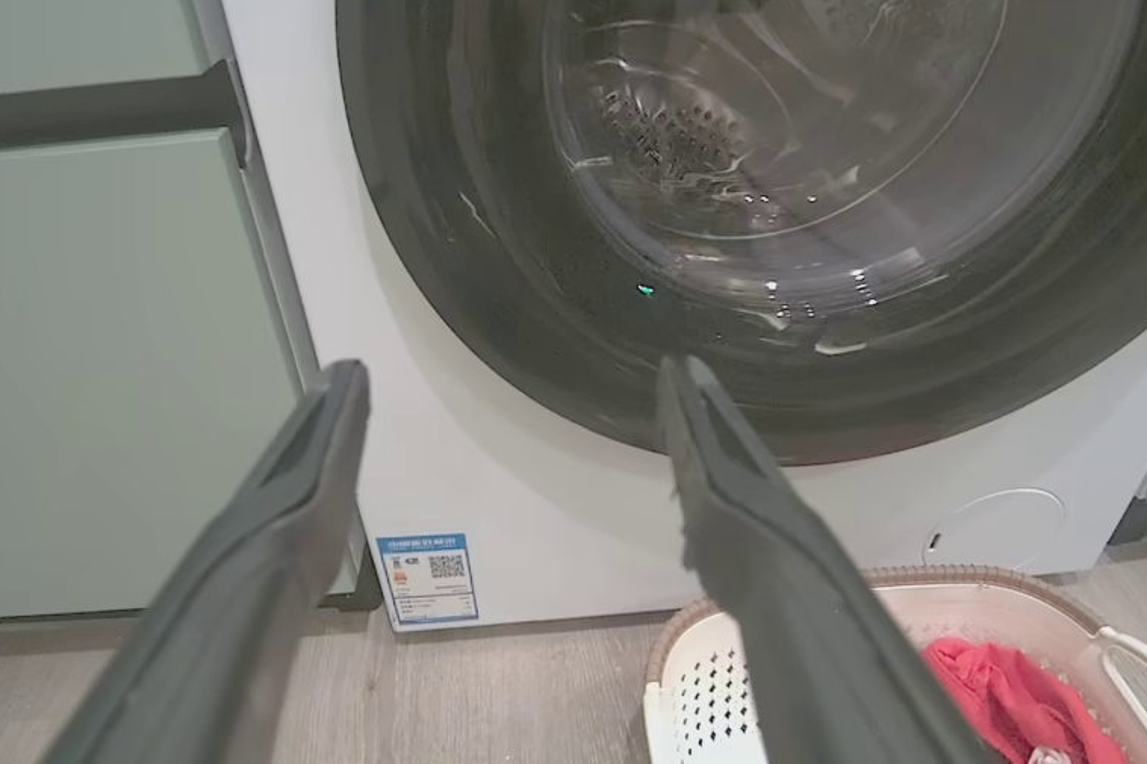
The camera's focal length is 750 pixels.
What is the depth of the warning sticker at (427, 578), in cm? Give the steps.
Real span ≈ 6.8 cm
Endpoints: (387, 582), (470, 575)
Span in pixels = √((470 − 387)² + (582 − 575)²) = 83 px
Depth = focal length × real span / span in pixels = 750 × 6.8 / 83 = 61.4 cm
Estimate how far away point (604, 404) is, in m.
0.456
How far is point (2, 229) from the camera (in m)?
0.420
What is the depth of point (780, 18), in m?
0.402
